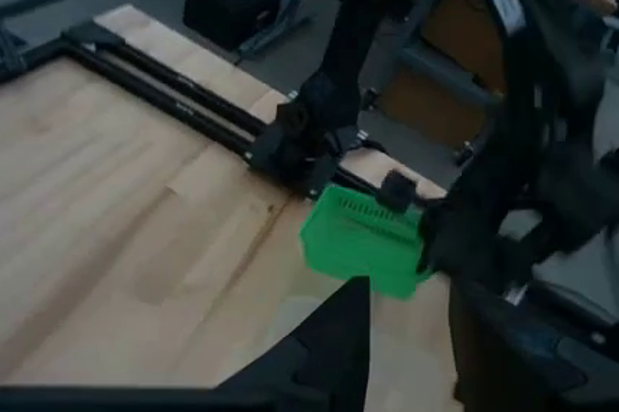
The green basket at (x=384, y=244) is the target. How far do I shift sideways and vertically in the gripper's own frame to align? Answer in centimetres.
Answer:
Move the gripper 0.2 centimetres to the right and 15.8 centimetres down.
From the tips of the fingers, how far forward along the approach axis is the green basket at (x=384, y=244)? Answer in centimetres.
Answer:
Looks like 41.2 centimetres.
